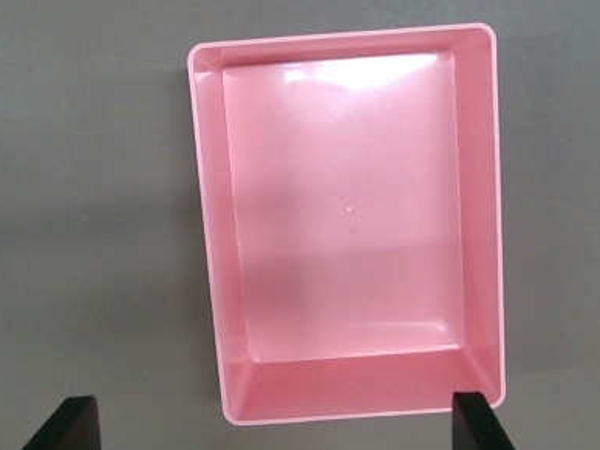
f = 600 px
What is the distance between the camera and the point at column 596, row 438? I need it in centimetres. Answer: about 61.9 centimetres
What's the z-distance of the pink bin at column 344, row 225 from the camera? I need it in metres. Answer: about 0.584 metres
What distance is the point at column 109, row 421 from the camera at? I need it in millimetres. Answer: about 632 millimetres
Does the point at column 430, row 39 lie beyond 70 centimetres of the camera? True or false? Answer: false
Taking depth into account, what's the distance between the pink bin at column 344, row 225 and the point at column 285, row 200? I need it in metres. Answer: about 0.062 metres
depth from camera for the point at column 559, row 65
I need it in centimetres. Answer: about 54.5 centimetres
